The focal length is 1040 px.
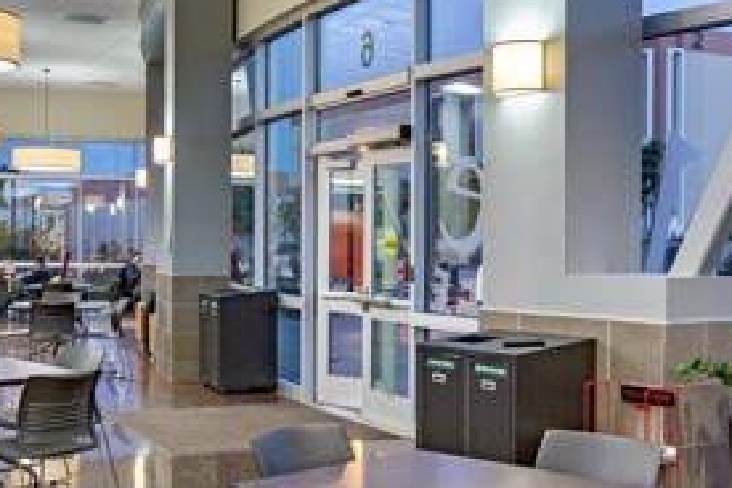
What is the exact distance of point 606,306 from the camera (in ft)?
18.3

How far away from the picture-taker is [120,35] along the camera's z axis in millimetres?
14989

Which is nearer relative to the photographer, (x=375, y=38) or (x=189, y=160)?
(x=375, y=38)

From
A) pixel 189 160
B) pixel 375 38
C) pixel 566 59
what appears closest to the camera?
pixel 566 59

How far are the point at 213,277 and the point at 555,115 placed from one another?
577 cm

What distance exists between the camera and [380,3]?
892 centimetres

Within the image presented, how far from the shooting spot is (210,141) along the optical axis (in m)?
10.9

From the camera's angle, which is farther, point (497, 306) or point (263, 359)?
point (263, 359)

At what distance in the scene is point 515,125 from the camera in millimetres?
6173

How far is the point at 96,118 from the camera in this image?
2058 cm

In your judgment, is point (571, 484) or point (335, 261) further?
point (335, 261)

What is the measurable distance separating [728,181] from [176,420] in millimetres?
5033

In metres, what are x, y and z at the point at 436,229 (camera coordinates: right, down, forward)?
(0.54, -0.12, 8.12)

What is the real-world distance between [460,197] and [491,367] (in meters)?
2.64

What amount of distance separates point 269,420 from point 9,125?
13301 millimetres

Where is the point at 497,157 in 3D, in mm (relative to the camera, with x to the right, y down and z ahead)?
(784, -522, 6320)

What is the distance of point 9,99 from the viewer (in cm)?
2002

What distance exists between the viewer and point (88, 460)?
7.17 m

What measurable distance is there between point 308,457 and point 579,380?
6.92ft

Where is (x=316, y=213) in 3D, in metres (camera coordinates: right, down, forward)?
(-0.47, -0.29, 9.84)

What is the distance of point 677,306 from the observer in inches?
210

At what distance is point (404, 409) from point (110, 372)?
429 cm

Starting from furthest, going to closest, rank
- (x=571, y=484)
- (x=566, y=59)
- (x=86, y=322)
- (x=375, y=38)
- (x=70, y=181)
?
(x=70, y=181)
(x=86, y=322)
(x=375, y=38)
(x=566, y=59)
(x=571, y=484)
